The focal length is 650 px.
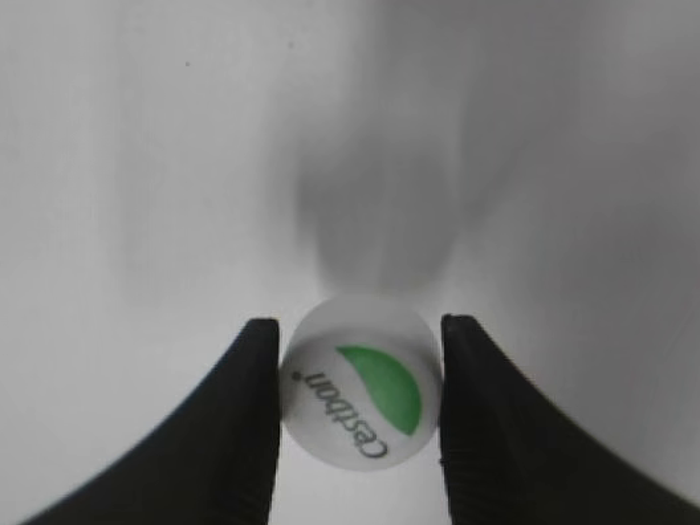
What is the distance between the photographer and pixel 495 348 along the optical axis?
103mm

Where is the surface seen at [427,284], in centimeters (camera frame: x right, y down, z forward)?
(1.8, 0.5, 15.0)

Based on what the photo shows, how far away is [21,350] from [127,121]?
66mm

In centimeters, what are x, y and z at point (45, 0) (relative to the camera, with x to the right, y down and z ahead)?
(-6.2, -5.3, 13.3)

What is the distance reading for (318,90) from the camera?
5.33 inches

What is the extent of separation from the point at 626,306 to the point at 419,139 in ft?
0.202

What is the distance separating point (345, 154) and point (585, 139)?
0.051 m

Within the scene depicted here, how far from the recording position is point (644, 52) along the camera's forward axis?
12.8cm

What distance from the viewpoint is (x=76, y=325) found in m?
0.161

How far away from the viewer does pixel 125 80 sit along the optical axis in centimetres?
13.8

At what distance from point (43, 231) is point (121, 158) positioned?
1.05 inches

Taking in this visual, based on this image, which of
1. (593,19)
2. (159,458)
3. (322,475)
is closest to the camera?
(159,458)

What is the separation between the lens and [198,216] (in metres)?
0.148

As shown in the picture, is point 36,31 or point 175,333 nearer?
point 36,31

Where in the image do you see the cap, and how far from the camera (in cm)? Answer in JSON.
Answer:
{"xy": [359, 397], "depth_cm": 11.2}

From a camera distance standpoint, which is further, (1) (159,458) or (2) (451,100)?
(2) (451,100)

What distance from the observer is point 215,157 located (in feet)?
0.468

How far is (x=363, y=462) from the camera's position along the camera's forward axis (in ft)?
0.381
